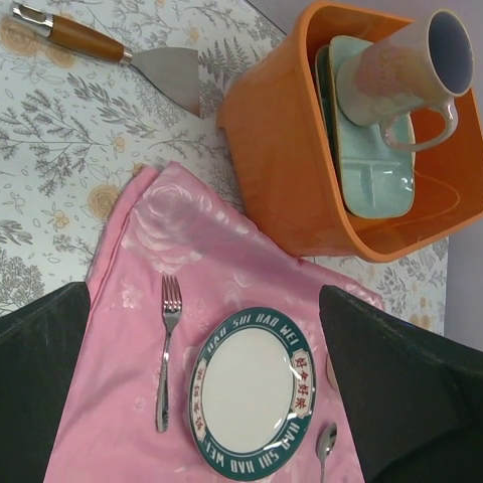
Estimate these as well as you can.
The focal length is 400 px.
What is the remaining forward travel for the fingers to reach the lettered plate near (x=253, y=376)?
about 106 mm
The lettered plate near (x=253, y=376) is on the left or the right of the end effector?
right
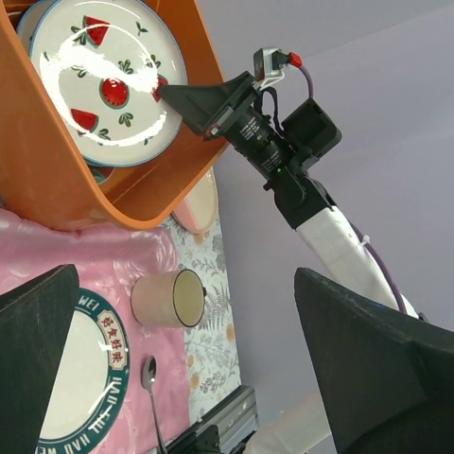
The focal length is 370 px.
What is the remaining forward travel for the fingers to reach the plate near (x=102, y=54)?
about 368 mm
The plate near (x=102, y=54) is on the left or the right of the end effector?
left
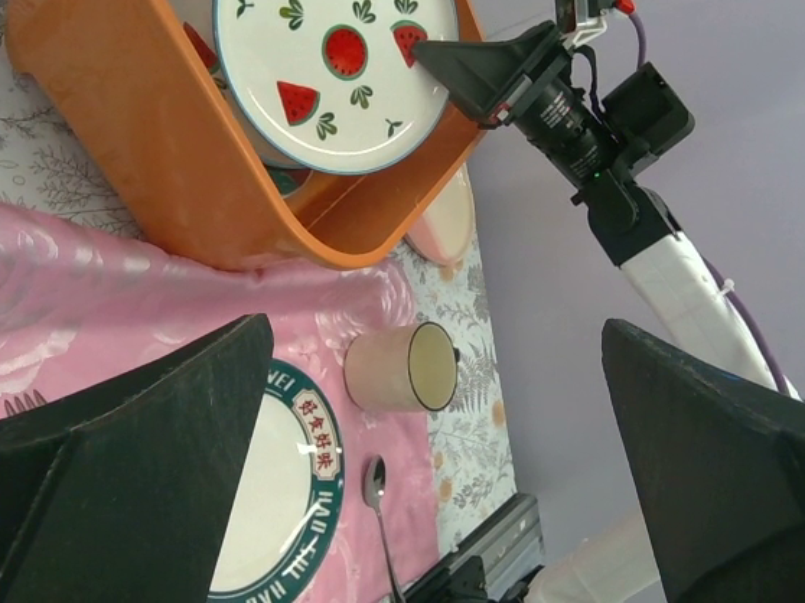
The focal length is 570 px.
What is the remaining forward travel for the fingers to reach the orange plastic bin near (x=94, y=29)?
about 203 mm
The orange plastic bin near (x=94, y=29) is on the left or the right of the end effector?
left
